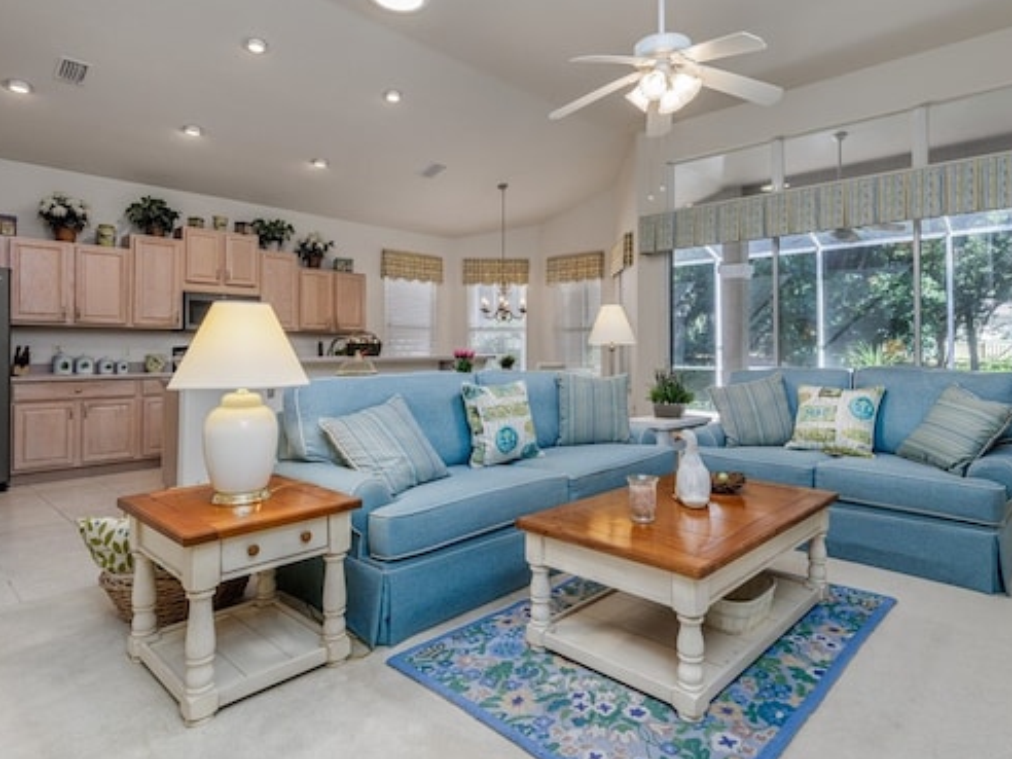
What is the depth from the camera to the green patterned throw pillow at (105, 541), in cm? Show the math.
Opposite edges: (106, 516), (106, 572)
Physical span across the line of sight ≈ 21.8 cm
Apparent span = 572 - 516 = 56 px
Focal length ≈ 610 px
Depth = focal length · physical span / apparent span = 610 · 21.8 / 56 = 237.5 cm
